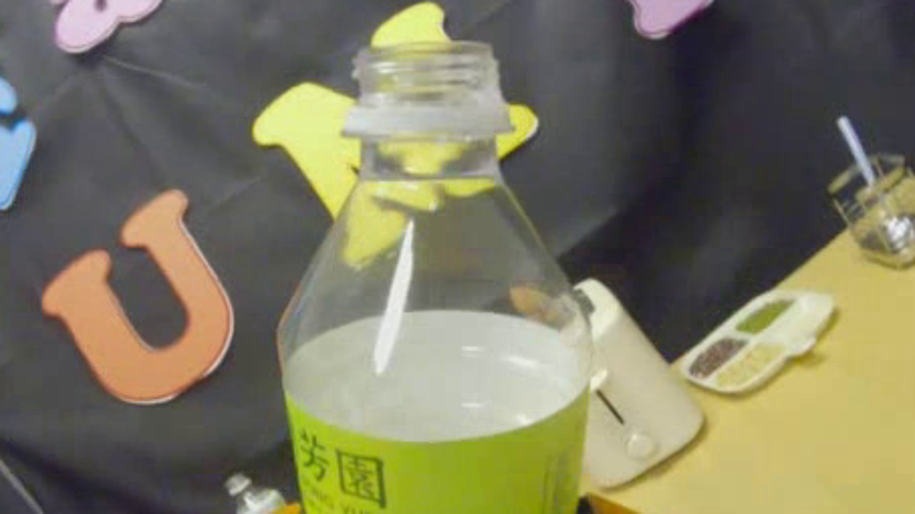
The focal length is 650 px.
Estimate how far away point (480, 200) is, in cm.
11.7
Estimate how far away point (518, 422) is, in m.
0.11
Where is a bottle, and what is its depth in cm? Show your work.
Pixel: (434, 335)
Opposite edges: (289, 410), (588, 369)
Apparent span = sqrt((588 - 289)**2 + (410 - 369)**2) = 302 px
Real span ~ 5.5 cm
Depth = focal length * real span / apparent span = 650 * 5.5 / 302 = 11.8 cm
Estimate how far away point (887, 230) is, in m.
0.57
